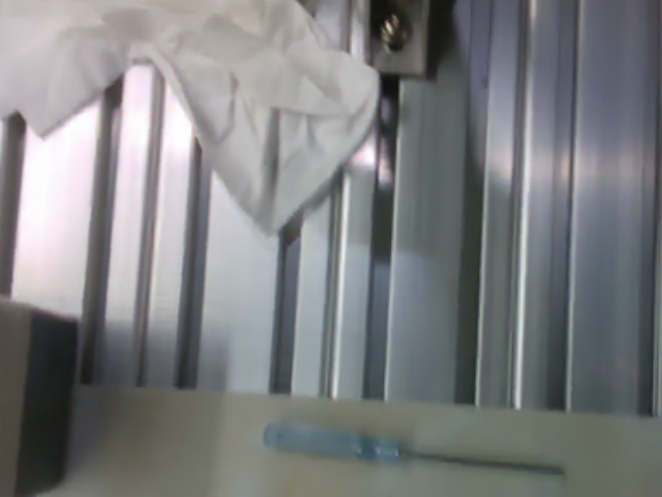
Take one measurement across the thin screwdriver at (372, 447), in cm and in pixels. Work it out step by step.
Real span ~ 12.8 cm
Opposite edges: (264, 432), (563, 474)
Span in pixels = sqrt((563 - 264)**2 + (474 - 432)**2) = 302 px
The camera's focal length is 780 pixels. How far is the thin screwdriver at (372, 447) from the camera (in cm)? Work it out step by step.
Depth = focal length * real span / span in pixels = 780 * 12.8 / 302 = 33.1 cm
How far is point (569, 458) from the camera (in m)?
0.33
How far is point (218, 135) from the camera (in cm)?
33.5
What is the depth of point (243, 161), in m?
0.34
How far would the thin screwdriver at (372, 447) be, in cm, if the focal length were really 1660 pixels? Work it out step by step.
Depth = focal length * real span / span in pixels = 1660 * 12.8 / 302 = 70.4 cm
